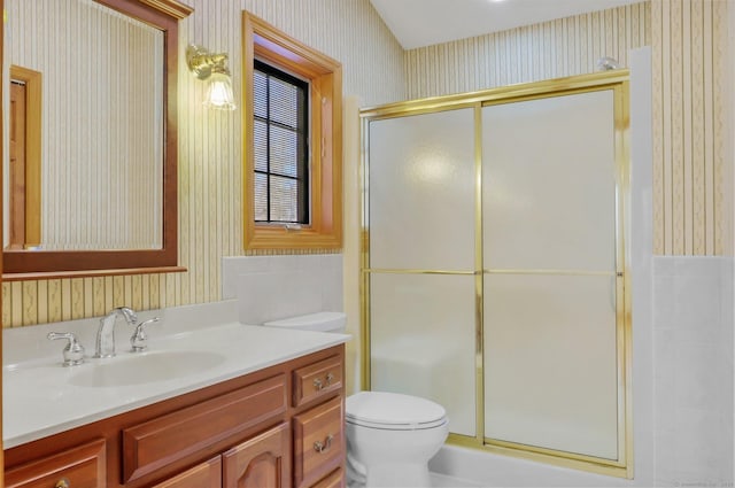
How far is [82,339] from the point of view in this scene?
149cm

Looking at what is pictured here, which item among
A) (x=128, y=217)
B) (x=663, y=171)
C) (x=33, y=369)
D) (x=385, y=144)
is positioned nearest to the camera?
(x=33, y=369)

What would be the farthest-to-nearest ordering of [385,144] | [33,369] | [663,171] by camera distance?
[385,144]
[663,171]
[33,369]

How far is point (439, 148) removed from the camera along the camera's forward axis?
2.61m

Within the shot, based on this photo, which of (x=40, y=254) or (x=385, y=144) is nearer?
(x=40, y=254)

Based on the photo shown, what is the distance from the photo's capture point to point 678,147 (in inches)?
79.9

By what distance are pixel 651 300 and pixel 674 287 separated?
0.33 feet

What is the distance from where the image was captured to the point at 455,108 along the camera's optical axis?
2.56 meters

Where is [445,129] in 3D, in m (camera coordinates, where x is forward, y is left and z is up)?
(2.60, -0.39, 0.58)

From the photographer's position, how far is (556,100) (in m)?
2.32

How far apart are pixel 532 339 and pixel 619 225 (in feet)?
2.08

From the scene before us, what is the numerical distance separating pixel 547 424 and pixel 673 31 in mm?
1742

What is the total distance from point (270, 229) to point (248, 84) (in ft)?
2.06

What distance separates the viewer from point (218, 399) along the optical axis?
1.27 meters

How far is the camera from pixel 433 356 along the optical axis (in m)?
2.63

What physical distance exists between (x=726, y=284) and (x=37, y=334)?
2.25 m

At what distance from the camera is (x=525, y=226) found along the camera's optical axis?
2.38 m

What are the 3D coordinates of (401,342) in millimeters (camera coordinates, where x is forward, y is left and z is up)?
(2715, -179, -523)

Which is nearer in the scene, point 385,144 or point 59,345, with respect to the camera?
point 59,345

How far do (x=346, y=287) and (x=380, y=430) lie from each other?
0.89 m

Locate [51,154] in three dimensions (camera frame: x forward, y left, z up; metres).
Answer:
(1.43, 0.88, 0.25)

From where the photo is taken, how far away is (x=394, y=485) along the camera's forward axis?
212cm

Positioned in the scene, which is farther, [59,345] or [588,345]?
[588,345]
